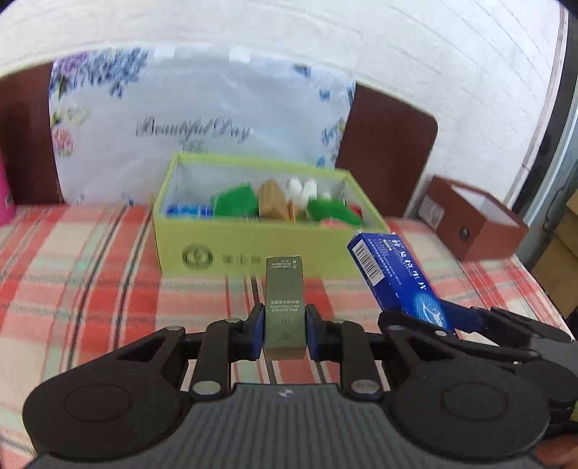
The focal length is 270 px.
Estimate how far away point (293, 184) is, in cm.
41.0
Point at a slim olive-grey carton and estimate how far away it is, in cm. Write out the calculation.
Pixel: (284, 307)
Edge pixels: (265, 308), (305, 308)
Size in the image = 305 − 265 = 40 px
Real size ≈ 2.1 cm
Distance = focal length × real size ÷ size in the image = 270 × 2.1 ÷ 40 = 14.2 cm
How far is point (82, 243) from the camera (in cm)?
29.3
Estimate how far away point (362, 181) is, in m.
0.478
